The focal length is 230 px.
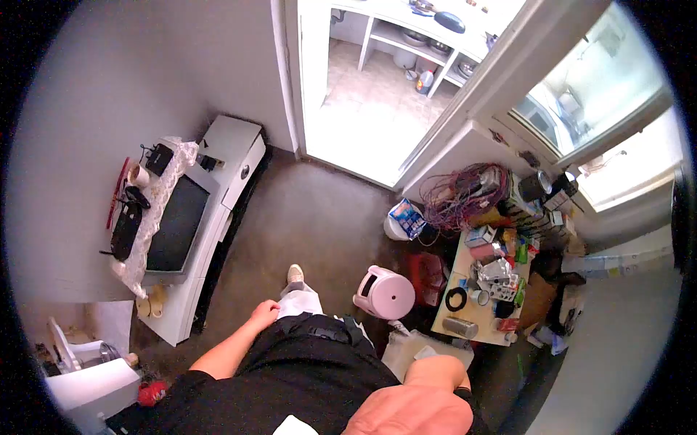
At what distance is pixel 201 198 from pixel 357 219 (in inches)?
37.52

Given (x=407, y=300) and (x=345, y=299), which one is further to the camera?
(x=345, y=299)

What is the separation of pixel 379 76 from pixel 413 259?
165.5 centimetres

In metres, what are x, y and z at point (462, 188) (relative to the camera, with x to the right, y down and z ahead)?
(0.504, -0.131, 0.887)

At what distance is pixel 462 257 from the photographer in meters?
0.953

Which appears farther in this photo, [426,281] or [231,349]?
[426,281]

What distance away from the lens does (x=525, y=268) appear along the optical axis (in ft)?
3.004

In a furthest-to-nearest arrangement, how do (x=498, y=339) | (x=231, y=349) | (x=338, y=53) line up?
1. (x=338, y=53)
2. (x=498, y=339)
3. (x=231, y=349)

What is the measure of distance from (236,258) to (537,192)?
5.410ft

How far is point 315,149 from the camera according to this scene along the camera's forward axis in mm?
1518

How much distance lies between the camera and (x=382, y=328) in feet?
3.912

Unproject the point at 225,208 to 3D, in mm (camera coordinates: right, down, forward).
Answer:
(-658, -50, 1084)

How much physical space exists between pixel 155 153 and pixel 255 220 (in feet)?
2.743

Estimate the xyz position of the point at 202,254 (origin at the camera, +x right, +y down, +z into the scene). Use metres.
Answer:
(-0.756, 0.193, 0.988)

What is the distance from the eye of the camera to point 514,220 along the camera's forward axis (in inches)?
31.16

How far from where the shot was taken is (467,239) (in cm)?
95.5

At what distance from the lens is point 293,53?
2.224 feet

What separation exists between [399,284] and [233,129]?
4.238ft

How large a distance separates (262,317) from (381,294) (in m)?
0.713

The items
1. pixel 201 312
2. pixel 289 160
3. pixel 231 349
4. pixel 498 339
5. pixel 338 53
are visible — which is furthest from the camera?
pixel 338 53

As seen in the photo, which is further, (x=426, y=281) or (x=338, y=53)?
(x=338, y=53)

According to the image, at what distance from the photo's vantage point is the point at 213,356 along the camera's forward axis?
31.4 centimetres

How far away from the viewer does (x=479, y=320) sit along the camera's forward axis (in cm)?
88.6
